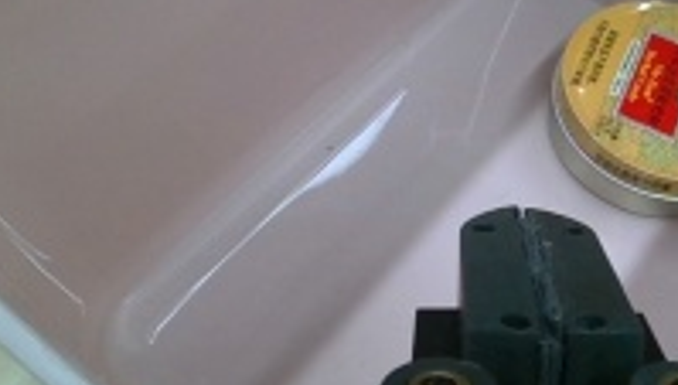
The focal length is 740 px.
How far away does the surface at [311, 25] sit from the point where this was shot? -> about 20.6 centimetres
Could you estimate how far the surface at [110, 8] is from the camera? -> about 15.0 centimetres
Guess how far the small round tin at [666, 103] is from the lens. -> about 20.9 centimetres
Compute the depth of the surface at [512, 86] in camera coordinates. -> about 24.6 centimetres
